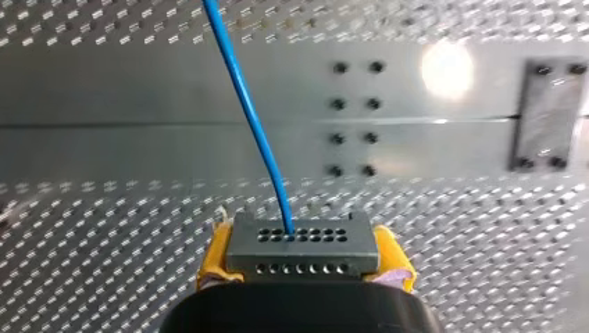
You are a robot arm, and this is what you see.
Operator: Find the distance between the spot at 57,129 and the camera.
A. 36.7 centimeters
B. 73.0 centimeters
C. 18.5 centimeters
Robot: A
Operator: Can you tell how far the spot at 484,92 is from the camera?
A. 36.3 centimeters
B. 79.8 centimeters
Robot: A
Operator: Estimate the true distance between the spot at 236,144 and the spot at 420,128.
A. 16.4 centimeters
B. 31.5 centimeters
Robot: A
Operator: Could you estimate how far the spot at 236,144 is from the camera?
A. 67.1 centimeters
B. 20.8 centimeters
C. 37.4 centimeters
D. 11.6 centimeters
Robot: C
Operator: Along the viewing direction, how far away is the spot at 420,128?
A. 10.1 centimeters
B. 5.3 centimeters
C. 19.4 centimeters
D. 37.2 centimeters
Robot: D
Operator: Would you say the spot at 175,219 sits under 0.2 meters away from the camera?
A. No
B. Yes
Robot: A
